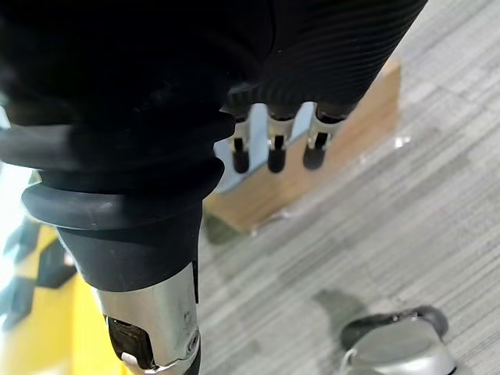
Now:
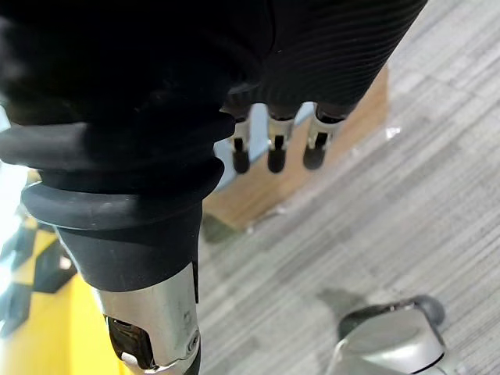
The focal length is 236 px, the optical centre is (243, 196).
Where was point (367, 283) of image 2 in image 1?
[371, 291]
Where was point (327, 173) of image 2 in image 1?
[334, 180]
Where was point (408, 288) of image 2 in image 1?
[412, 299]
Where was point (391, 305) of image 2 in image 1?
[394, 315]
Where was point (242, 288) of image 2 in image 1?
[245, 291]
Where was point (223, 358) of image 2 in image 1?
[223, 360]
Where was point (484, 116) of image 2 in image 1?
[495, 130]
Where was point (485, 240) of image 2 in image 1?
[491, 254]
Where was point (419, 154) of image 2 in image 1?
[428, 164]
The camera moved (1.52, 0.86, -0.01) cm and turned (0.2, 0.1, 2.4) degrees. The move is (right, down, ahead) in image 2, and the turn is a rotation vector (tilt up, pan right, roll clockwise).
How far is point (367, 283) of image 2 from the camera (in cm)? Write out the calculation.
In image 1: (371, 291)
Lens distortion: small
Without the rotation = (371, 291) rotated by (-0.2, -0.1, -2.4) degrees = (375, 286)
Shift in x = 375 - 367 = 8 px, too small to triangulate
Depth by eye ~ 50.3 cm
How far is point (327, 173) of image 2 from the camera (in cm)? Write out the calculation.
In image 1: (334, 180)
Lens distortion: small
Without the rotation = (334, 180) rotated by (-0.2, -0.1, -2.4) degrees = (333, 177)
Shift in x = 333 - 327 = 6 px, too small to triangulate
Depth by eye ~ 63.4 cm
